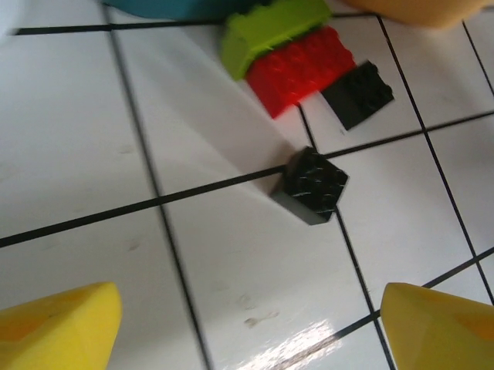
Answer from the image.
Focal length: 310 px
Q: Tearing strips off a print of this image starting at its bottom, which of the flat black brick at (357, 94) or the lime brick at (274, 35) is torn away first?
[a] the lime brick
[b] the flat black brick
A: b
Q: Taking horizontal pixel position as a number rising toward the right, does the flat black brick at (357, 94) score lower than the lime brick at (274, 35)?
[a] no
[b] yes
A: a
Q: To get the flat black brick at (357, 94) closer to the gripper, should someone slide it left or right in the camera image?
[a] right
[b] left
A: b
